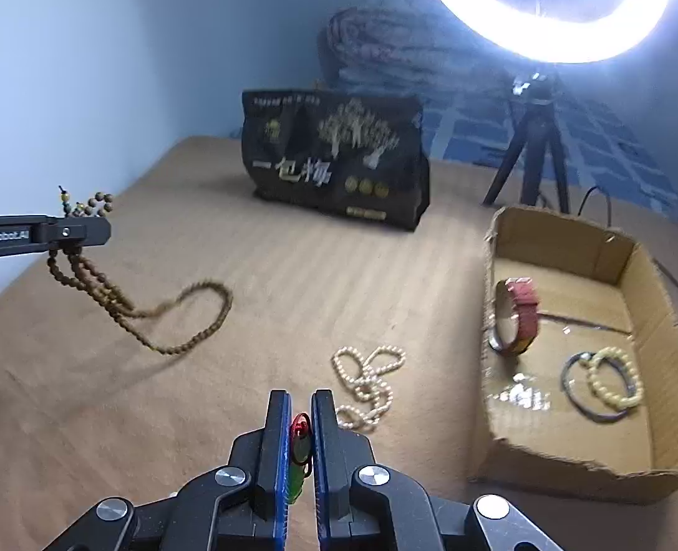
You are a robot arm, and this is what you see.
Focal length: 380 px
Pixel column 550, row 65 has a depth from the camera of 12.0 in.
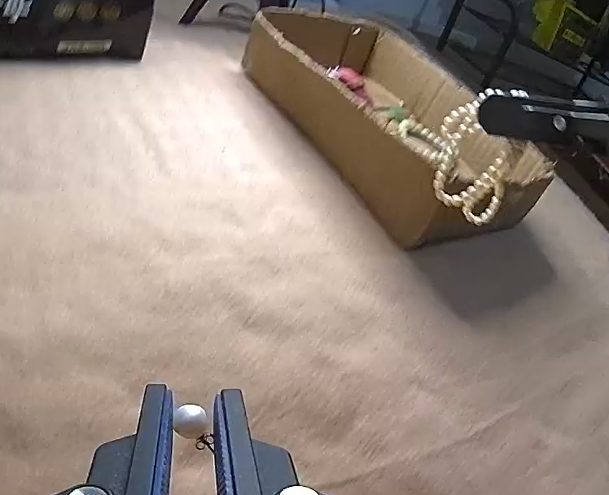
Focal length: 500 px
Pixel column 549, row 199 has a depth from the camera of 20.3 in.
